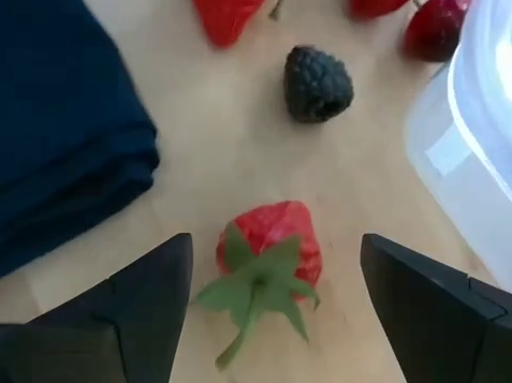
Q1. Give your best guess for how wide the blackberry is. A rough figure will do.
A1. 23 mm.

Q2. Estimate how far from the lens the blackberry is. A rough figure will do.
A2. 113 mm.

